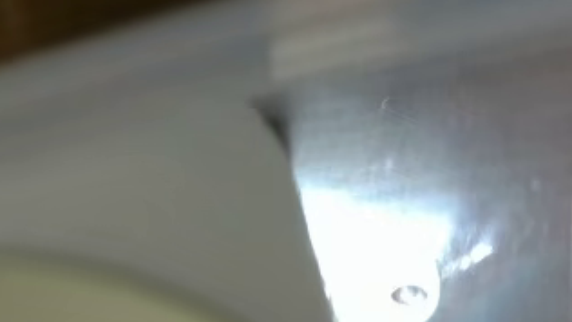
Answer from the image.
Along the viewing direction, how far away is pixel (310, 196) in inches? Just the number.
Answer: 5.5
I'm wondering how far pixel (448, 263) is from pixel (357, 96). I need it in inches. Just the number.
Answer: 2.0
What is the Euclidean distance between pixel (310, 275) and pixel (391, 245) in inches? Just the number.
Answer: 0.9
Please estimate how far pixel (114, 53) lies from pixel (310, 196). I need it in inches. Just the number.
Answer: 2.2
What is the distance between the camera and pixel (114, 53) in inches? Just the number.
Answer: 5.0
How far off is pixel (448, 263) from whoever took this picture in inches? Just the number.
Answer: 5.9
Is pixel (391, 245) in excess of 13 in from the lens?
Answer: no
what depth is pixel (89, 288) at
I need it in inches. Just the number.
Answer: 5.7
